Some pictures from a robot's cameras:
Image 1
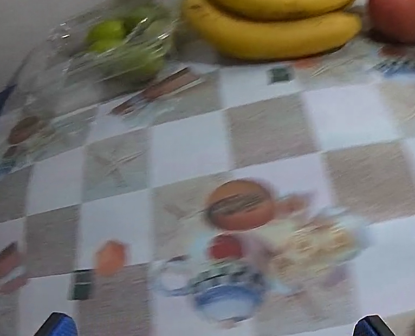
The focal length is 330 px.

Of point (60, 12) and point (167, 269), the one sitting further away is point (60, 12).
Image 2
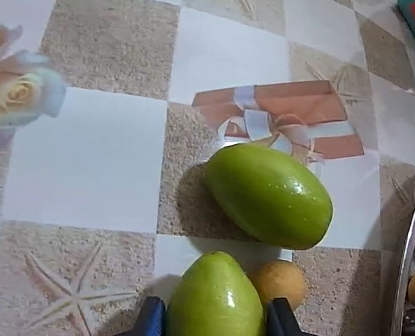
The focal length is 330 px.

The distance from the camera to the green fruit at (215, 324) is 3.9in.
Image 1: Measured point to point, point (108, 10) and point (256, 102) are 9.8in apart.
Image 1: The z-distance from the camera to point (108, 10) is 15.0in.
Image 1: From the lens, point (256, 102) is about 10.9in away.
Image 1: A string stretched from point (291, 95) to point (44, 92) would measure 10.5in.
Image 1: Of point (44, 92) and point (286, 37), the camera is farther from point (44, 92).
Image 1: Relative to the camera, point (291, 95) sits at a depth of 10.7in.
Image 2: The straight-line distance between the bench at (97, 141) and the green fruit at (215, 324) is 3.5in.
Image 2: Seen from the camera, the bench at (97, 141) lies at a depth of 5.4in.
